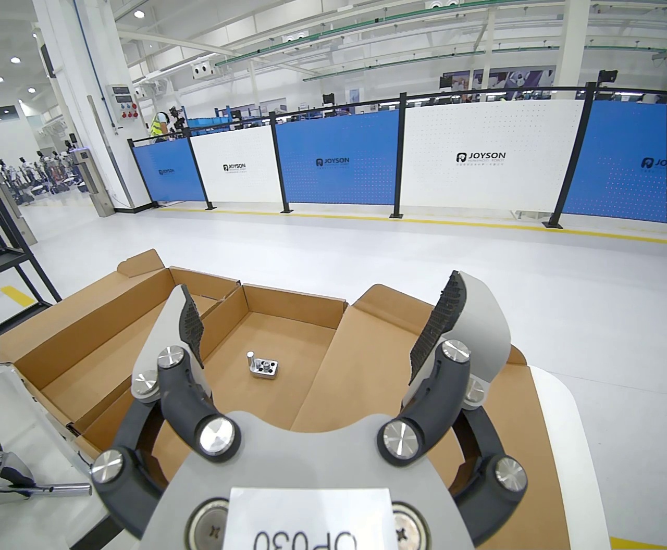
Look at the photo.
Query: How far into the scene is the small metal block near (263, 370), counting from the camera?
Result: 1.2 feet
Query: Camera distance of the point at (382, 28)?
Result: 16.2 feet
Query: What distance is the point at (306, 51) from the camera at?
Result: 17.9 feet
